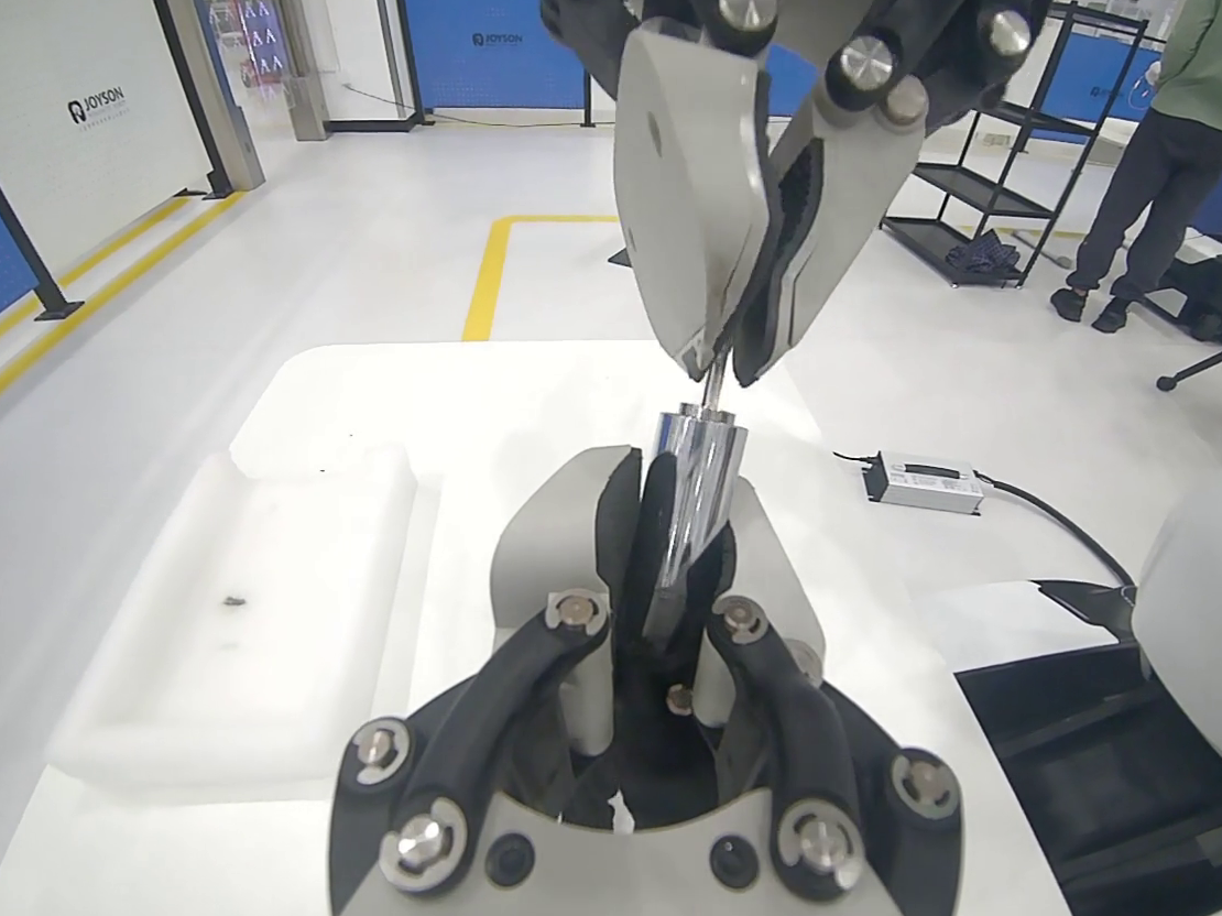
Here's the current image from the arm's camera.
the black rack seen at 930,240 depth estimate: 2.65 m
the shallow white tray seen at 231,676 longest visible dimension: 0.26 m
